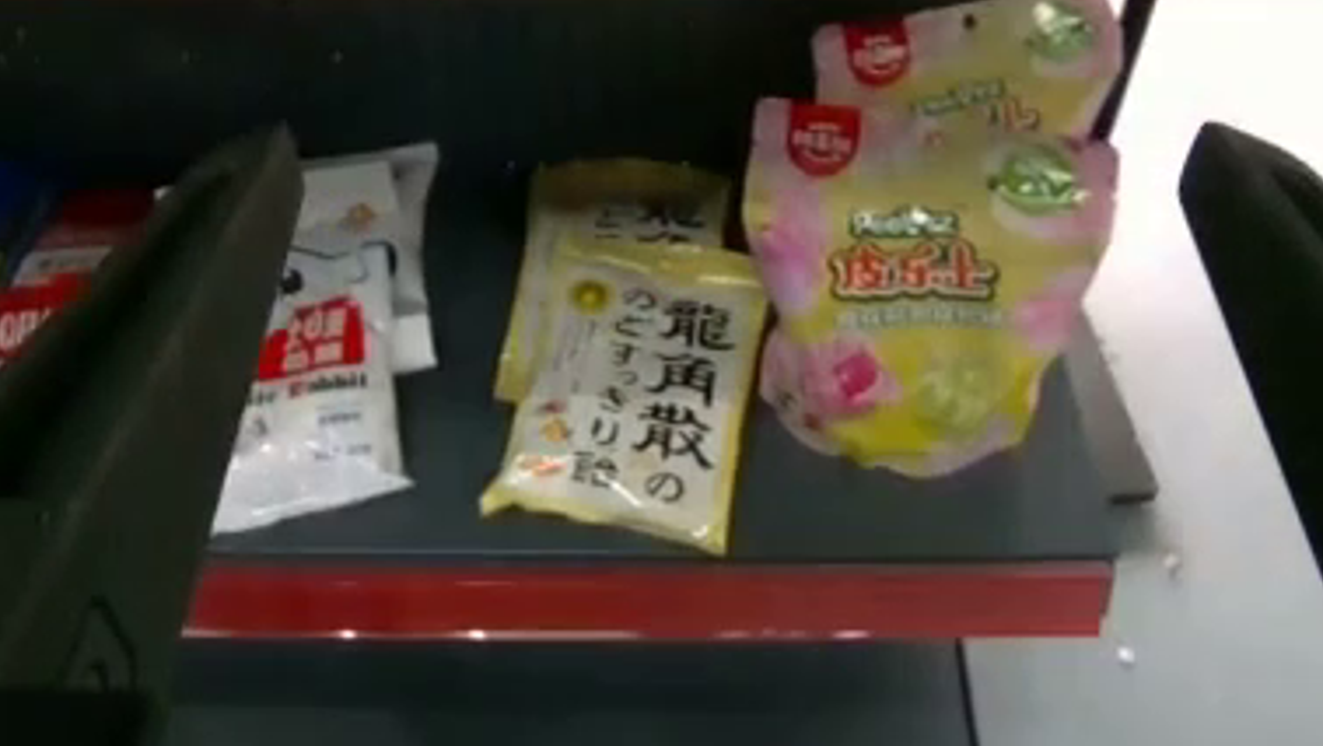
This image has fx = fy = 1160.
(1) What's the white printed bag near [652, 397]'s width? Don't guess: give "none" if it isn't shown.
Solution: Somewhere near 12 cm.
(2) Point to a green-pink pouch. Don't guess: give "none" if it isn't shown.
Solution: [936, 274]
